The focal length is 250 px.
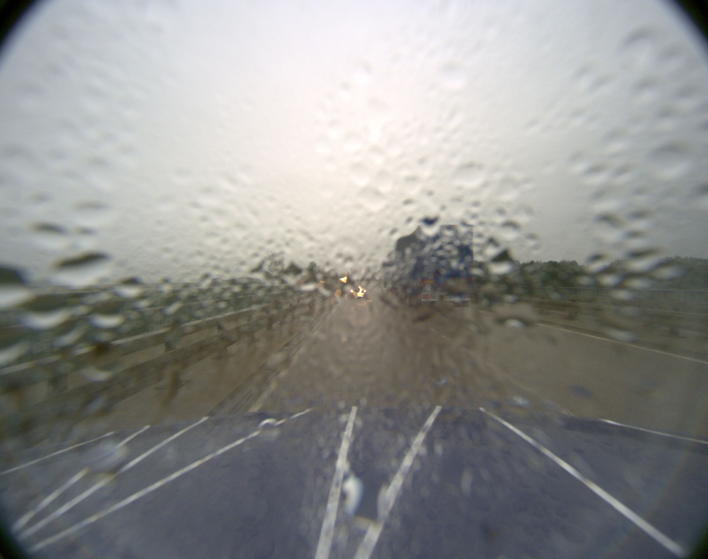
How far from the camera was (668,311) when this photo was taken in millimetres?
5736

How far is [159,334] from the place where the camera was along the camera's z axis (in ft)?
21.4

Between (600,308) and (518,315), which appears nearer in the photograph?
(600,308)

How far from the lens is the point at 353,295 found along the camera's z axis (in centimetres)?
2480

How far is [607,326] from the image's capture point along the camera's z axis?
721 cm

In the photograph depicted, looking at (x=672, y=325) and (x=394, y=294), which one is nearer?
(x=672, y=325)

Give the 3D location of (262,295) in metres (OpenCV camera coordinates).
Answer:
(-5.12, 0.74, 13.67)

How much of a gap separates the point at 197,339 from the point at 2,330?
2682mm

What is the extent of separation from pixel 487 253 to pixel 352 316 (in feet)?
21.2

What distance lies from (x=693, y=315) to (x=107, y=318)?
12413mm

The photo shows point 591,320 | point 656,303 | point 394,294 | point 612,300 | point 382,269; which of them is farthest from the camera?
point 382,269

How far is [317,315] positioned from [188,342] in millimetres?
7984

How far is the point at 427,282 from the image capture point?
33.2ft

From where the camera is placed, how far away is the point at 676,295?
6.36 meters

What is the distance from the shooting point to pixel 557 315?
1013 cm

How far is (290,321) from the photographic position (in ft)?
33.0

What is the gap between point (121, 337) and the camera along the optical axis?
18.0ft

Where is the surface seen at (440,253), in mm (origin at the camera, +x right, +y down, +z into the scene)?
(3510, -1186, 10185)

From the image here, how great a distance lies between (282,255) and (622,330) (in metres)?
33.4

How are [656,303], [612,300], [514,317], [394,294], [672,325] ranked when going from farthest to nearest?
[394,294]
[514,317]
[612,300]
[656,303]
[672,325]

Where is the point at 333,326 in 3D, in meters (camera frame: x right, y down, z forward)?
(-0.85, 1.66, 9.45)

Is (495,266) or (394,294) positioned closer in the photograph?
(495,266)

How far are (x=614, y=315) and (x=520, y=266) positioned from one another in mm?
3315
